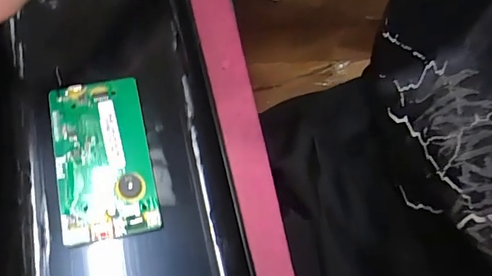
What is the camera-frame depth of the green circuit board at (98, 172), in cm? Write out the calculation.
Edge pixels: (89, 83), (113, 238)
Actual span across the line of sight ≈ 10.3 cm
Span in pixels = sqrt((113 - 89)^2 + (238 - 83)^2) = 157 px
Focal length ≈ 450 px
Depth = focal length * actual span / span in pixels = 450 * 10.3 / 157 = 29.5 cm
